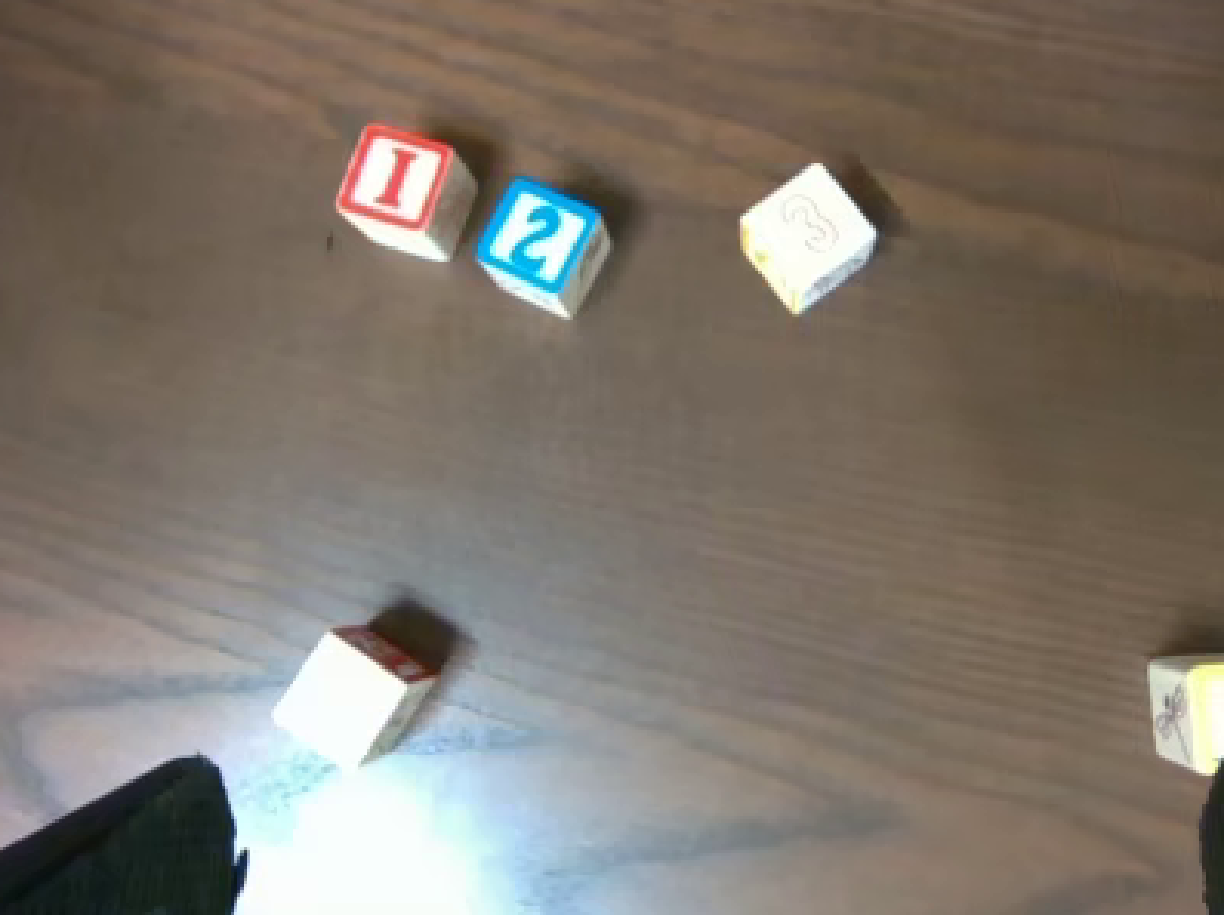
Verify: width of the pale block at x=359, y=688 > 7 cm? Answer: No.
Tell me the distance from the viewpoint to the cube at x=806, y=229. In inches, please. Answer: 11.9 in.
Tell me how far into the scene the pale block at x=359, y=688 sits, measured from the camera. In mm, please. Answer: 291 mm.
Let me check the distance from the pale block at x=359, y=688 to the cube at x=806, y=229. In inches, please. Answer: 7.5 in.
